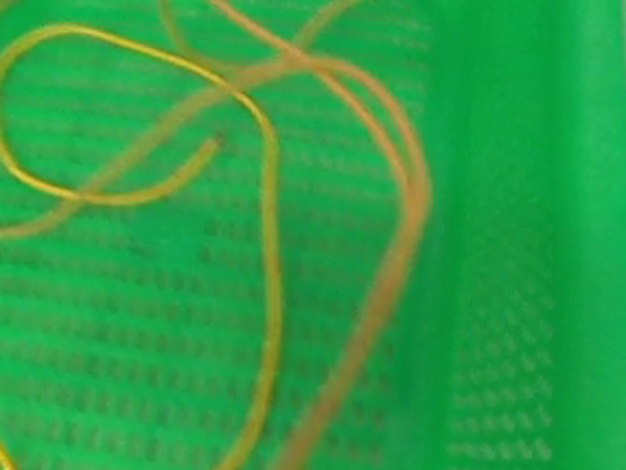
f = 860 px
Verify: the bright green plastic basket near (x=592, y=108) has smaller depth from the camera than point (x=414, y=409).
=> yes
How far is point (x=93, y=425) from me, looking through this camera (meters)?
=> 0.268 meters
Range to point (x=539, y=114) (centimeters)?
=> 24.4 centimeters
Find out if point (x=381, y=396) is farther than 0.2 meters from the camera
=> yes
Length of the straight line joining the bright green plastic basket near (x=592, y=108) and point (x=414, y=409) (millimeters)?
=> 107 millimeters
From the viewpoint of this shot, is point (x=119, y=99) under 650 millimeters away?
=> yes
